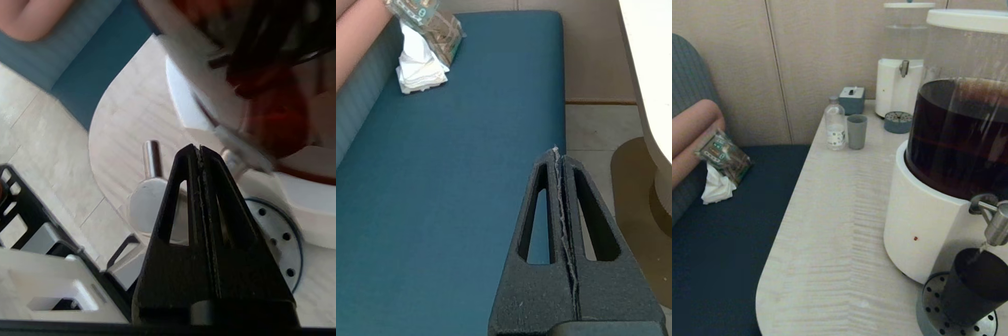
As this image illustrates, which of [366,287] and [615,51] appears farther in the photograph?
[615,51]

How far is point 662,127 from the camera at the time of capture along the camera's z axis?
0.357m

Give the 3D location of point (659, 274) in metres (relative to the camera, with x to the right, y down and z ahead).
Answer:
(0.481, 0.328, 0.994)

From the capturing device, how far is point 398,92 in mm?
1003

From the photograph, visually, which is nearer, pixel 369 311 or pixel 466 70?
pixel 369 311

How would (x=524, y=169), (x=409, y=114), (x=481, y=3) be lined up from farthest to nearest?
1. (x=481, y=3)
2. (x=409, y=114)
3. (x=524, y=169)

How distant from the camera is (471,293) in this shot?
56.3cm

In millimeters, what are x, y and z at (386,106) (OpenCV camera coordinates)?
(-323, -171, 961)

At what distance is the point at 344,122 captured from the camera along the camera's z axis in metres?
0.860

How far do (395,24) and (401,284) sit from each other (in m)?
0.812

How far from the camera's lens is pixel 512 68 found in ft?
3.348

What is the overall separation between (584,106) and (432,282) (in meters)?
1.226

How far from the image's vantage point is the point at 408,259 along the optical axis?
0.626 m

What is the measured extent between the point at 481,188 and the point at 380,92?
0.501 m

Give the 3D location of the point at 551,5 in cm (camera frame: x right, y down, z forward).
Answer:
(19.0, -64.1, 132.3)

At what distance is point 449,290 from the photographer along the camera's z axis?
0.573 metres

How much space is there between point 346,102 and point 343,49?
0.449 ft

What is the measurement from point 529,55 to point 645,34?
600 millimetres

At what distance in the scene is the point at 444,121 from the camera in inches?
34.83

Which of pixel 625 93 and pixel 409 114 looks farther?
pixel 625 93

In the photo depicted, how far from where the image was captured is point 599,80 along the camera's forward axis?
152.2 centimetres

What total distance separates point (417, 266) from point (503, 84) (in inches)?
22.45

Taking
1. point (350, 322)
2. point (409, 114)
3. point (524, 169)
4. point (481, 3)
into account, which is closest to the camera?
point (350, 322)
